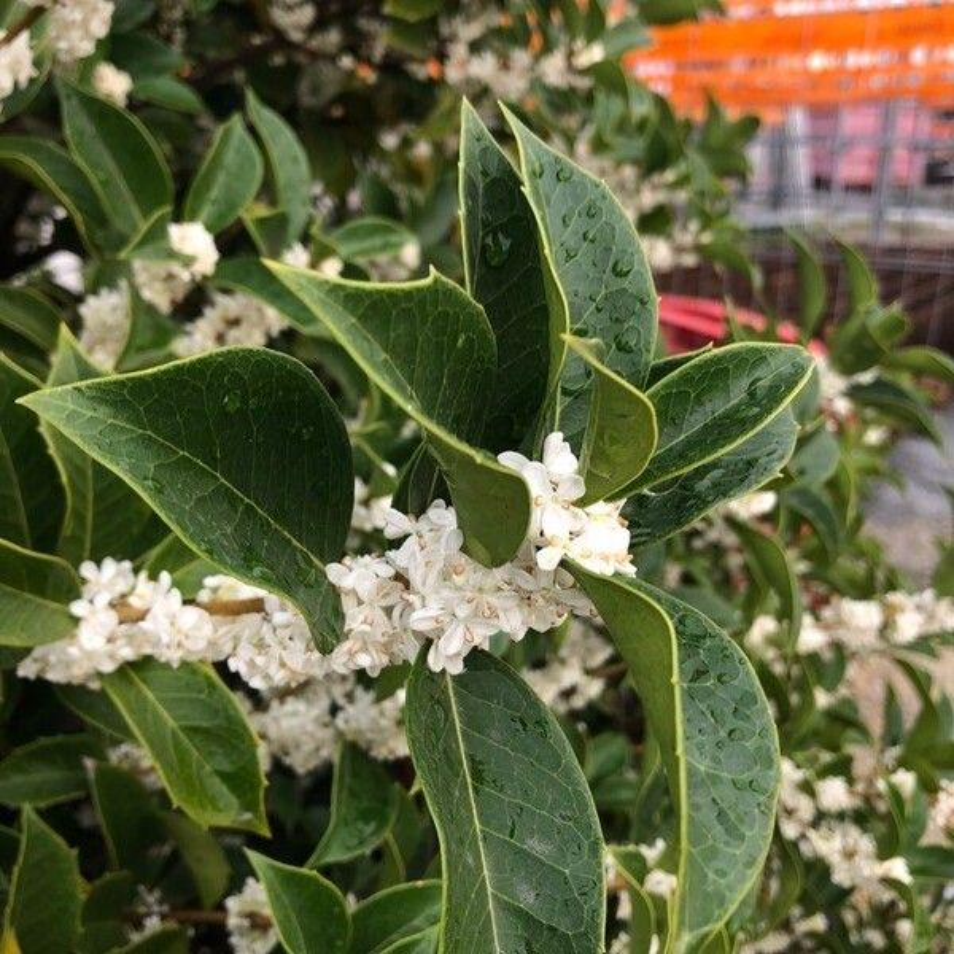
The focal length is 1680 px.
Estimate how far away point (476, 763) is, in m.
0.29
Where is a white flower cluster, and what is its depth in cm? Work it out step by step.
Pixel: (366, 592)
Edge pixels: (18, 668), (628, 539)
Size in pixels = √((628 - 18)² + (668 - 539)²) = 623 px
Real size ≈ 10.9 cm
Depth = focal length × real size / size in pixels = 1680 × 10.9 / 623 = 29.4 cm
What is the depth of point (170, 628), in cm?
33.0
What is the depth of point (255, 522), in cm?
29.2
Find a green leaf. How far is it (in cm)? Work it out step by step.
Pixel: (698, 744)
Edge pixels: (654, 589), (740, 900)
Size in pixels = √((740 - 654)² + (900 - 589)²) = 323 px
Real size ≈ 5.0 cm
Depth = focal length × real size / size in pixels = 1680 × 5.0 / 323 = 26.0 cm
